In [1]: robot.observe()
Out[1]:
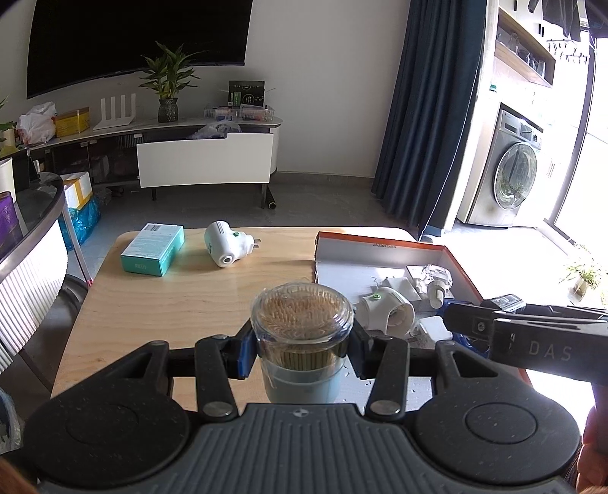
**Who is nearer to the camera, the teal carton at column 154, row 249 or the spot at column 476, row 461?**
The spot at column 476, row 461

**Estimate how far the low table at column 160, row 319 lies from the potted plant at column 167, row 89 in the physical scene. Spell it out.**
Forty-eight inches

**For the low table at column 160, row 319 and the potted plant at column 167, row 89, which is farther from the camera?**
The potted plant

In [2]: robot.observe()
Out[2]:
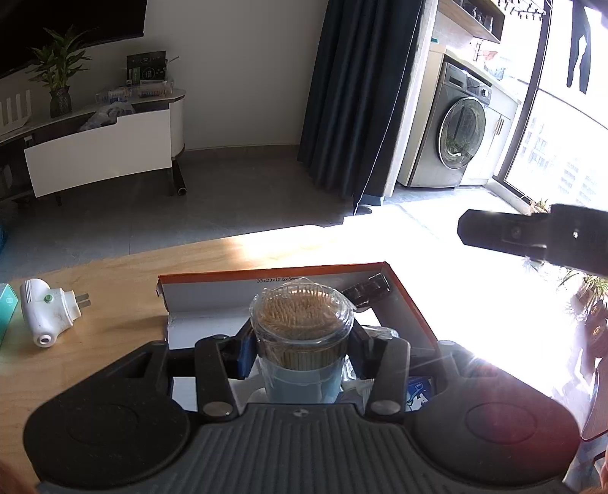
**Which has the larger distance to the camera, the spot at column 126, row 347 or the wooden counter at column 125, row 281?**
The wooden counter at column 125, row 281

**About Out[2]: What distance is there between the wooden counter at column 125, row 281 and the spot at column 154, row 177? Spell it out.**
Forty-five inches

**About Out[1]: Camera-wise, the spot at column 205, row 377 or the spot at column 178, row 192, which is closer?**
The spot at column 205, row 377

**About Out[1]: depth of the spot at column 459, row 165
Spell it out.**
Forty-four inches

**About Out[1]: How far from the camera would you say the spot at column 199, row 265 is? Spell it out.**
Fifteen inches

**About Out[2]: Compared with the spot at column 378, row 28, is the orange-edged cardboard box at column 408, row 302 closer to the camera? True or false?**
True

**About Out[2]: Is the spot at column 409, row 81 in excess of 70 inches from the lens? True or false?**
False

